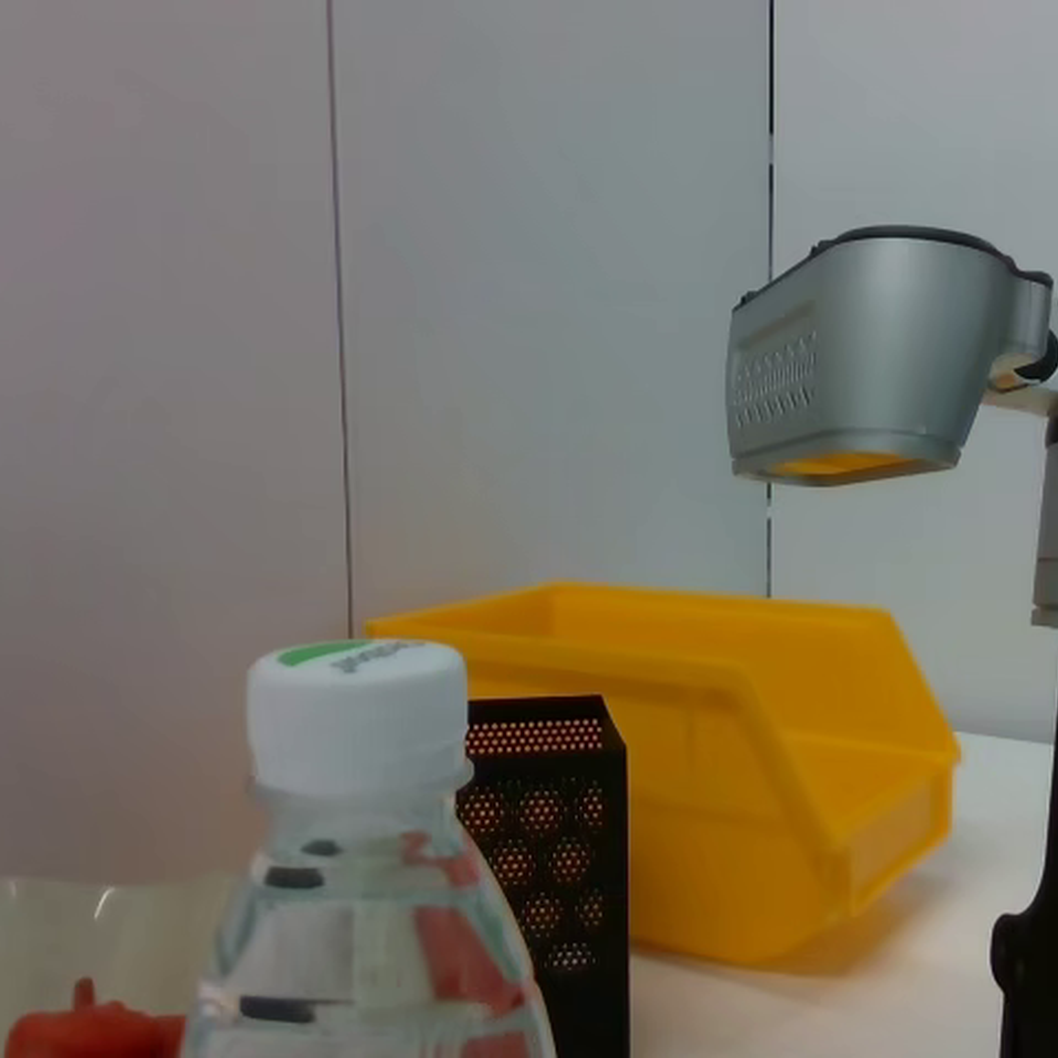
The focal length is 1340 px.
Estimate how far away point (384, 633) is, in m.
0.558
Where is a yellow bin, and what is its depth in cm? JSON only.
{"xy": [799, 838], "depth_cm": 47.5}
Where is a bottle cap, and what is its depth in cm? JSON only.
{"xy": [353, 717], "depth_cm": 18.7}
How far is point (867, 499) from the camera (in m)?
0.897
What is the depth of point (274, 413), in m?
0.549
